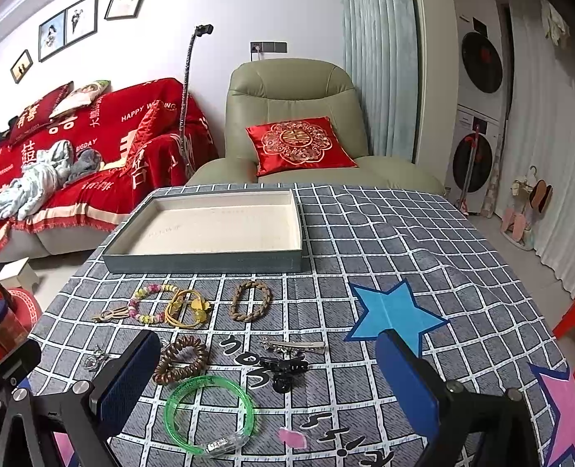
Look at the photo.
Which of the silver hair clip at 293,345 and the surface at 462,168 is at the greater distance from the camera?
The surface at 462,168.

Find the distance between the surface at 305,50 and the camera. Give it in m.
1.518 m.

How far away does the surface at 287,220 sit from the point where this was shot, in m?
0.444 m.

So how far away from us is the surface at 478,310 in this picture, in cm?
25.9 cm.

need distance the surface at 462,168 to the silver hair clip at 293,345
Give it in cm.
183.2 cm.

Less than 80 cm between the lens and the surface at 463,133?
No.

